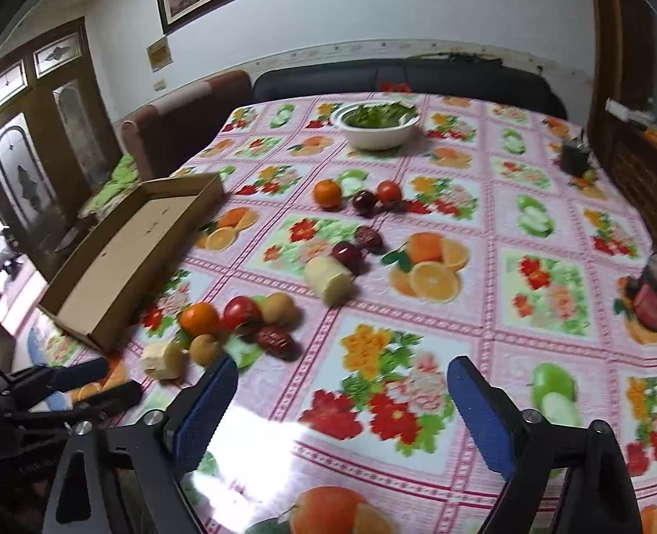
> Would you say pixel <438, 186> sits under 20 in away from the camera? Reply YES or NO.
YES
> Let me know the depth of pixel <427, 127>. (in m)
0.467 m
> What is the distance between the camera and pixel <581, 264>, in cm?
20.7 cm
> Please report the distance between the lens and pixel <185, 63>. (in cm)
167.1 cm
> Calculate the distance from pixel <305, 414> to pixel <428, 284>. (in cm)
14.5 cm
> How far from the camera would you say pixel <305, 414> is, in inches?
6.5 in
